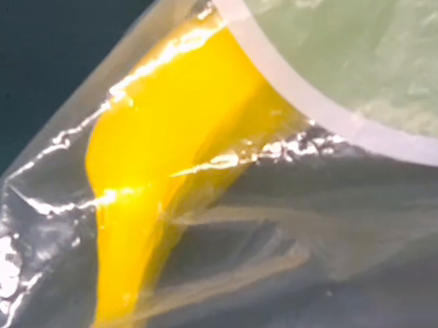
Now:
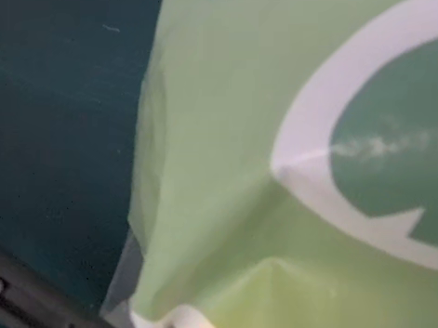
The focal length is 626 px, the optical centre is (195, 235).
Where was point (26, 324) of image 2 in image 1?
moved
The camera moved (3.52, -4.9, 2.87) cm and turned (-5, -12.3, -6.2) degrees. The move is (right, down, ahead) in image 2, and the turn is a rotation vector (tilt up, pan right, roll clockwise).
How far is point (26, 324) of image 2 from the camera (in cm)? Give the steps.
Same point in image 1: it moved, so can't triangulate
Depth by eye: about 11.4 cm
